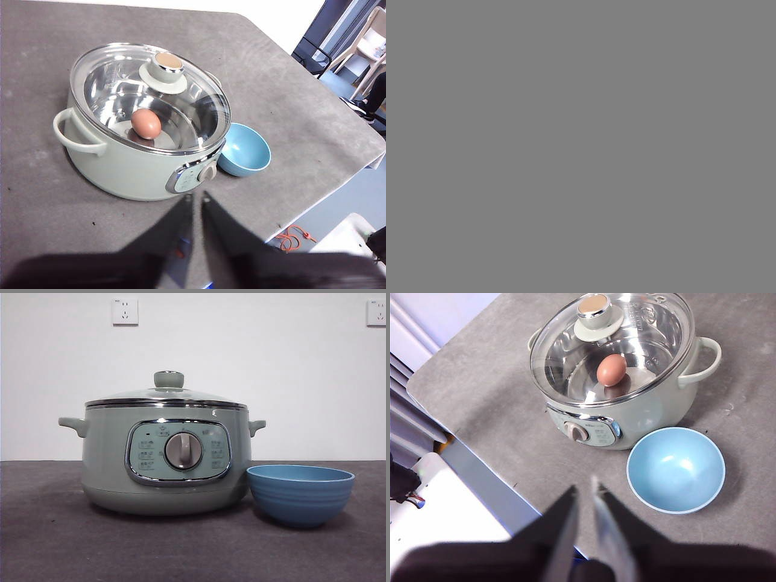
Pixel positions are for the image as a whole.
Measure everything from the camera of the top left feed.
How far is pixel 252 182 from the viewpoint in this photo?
547 mm

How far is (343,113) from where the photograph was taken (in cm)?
88.6

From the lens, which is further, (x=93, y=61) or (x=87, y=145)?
(x=93, y=61)

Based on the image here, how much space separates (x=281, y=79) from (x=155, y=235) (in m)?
0.879

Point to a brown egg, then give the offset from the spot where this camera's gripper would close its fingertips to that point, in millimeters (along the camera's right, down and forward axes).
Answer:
(146, 123), offset (-80, -60, 297)

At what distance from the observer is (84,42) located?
0.650 m

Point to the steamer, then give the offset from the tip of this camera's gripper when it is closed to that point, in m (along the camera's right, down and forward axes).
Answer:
(130, 168), offset (-0.084, 0.003, 0.212)

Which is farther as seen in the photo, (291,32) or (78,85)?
(291,32)

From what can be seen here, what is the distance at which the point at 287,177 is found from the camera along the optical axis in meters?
0.594

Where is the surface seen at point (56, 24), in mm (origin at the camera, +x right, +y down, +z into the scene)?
(-340, -293, 662)

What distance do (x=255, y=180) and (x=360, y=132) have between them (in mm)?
497

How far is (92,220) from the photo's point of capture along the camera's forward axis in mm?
389

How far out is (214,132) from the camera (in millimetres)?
409

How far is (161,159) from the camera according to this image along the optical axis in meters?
0.336

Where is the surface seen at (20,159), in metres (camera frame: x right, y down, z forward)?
(-0.264, 0.022, 0.410)

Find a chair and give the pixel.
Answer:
[360, 51]

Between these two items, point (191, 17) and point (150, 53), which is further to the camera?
point (191, 17)

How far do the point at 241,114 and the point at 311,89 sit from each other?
370mm

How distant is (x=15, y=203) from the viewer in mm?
368

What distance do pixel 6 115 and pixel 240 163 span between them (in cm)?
42.6
